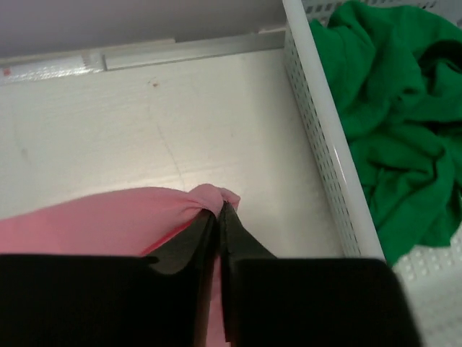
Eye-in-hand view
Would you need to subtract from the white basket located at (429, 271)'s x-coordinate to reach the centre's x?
yes

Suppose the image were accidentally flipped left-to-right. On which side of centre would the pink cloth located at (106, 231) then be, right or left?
right

